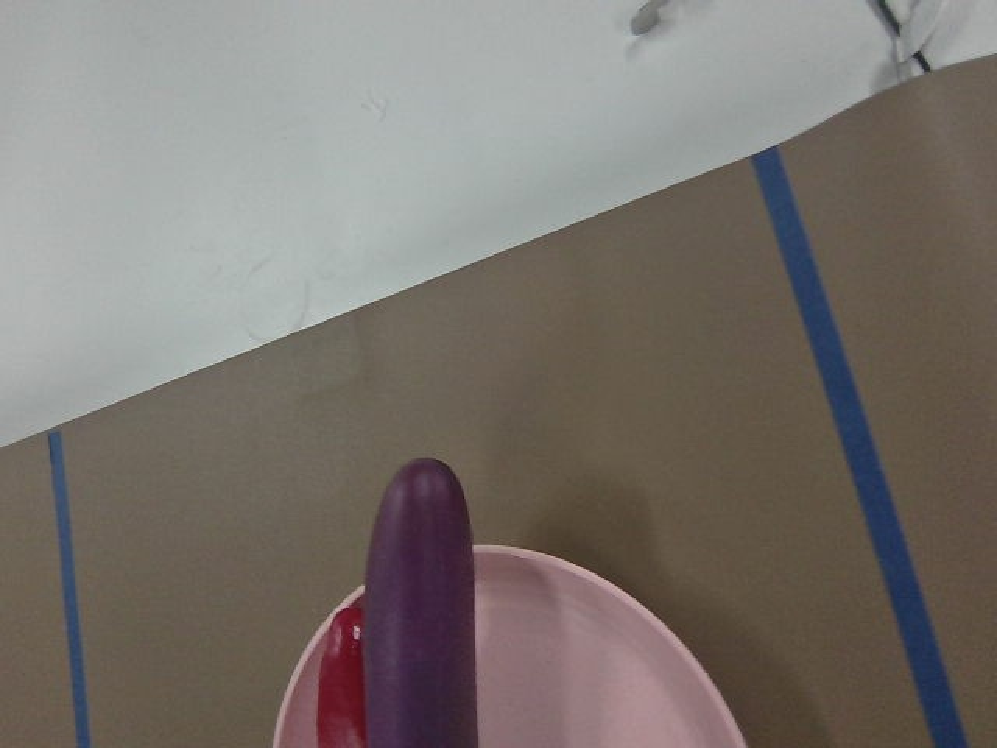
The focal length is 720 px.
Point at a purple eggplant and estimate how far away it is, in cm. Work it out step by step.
Position in the image: (421, 560)
Edge pixels: (365, 604), (472, 602)
Span in pixels = sqrt((472 - 365)^2 + (604 - 602)^2) = 107 px
Physical span ≈ 3.8 cm
Distance from the camera = focal length * physical span / span in pixels = 720 * 3.8 / 107 = 25.6 cm
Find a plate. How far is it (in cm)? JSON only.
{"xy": [580, 669], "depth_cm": 28.6}
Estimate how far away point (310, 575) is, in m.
0.34
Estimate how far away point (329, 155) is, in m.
0.49
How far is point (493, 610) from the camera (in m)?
0.30
